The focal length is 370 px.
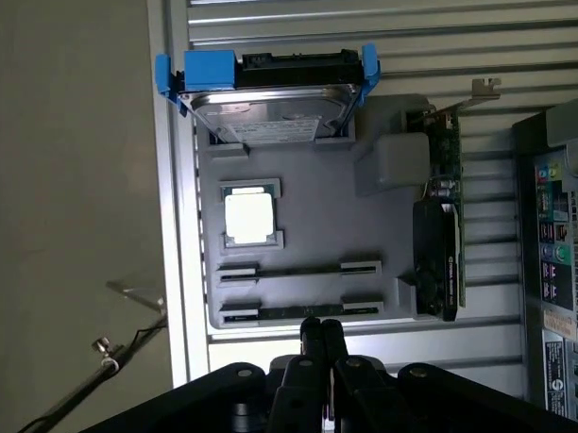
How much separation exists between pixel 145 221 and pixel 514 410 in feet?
4.081

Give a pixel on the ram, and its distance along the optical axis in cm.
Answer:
[300,269], 34.1 cm

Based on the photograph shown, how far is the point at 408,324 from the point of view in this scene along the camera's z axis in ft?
1.161

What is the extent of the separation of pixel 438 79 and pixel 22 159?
1349 millimetres

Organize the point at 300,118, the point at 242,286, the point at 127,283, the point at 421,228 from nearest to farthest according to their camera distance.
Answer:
the point at 300,118 → the point at 421,228 → the point at 242,286 → the point at 127,283

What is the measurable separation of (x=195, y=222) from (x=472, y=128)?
27.7 cm

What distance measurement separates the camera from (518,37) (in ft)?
1.147

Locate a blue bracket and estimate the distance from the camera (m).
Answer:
(208, 70), 0.191 m

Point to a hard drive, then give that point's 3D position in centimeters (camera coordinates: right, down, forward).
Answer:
(264,102), at (-1.3, -6.3, 20.5)

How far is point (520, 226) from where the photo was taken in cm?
33.6

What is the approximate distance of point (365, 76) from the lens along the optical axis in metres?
0.191

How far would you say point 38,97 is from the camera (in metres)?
1.229

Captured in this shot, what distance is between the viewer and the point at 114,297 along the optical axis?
3.957 ft

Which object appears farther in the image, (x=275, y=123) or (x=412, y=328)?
(x=412, y=328)

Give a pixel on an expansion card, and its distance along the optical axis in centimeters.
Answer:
[441,228], 27.2 centimeters

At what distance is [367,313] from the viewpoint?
0.320 metres

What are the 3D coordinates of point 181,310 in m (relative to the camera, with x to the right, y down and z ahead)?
(-0.102, 0.090, 0.353)

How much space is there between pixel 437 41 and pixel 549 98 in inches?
4.68

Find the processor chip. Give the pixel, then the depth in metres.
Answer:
[248,216], 0.329 metres

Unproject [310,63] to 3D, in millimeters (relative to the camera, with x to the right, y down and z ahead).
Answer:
(11, -80, 194)

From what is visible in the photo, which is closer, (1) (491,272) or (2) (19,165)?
(1) (491,272)

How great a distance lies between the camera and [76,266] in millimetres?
1211
